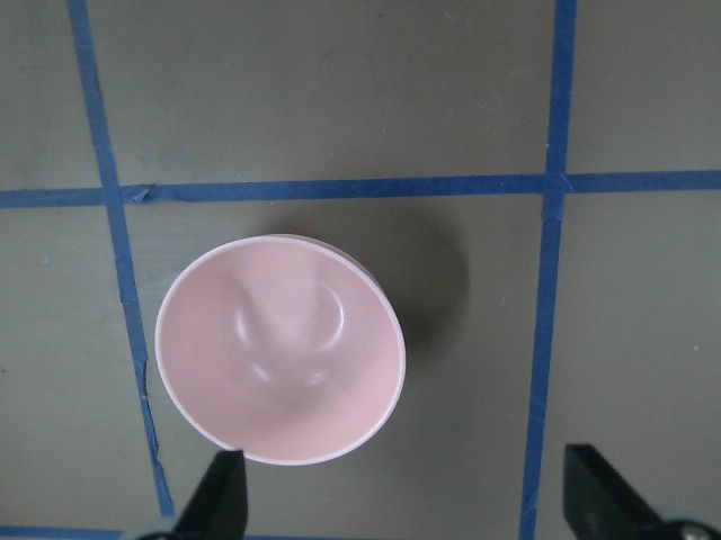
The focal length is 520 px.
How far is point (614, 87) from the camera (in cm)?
24.6
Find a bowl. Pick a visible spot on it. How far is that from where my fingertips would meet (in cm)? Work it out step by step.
Where the fingertips would meet: at (401, 460), depth ≈ 16.0 cm
Bowl: at (279, 349), depth ≈ 29.9 cm
Forward = object depth - fingertip depth = 29.9 - 16.0 = 13.9 cm
Right of the fingertips ≈ -5.9 cm
Down from the fingertips ≈ -1.3 cm
Distance = sqrt(forward^2 + right^2 + down^2) = sqrt(13.9^2 + (-5.9)^2 + (-1.3)^2) = 15.2 cm
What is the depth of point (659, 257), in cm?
27.0
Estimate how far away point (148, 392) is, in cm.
32.1
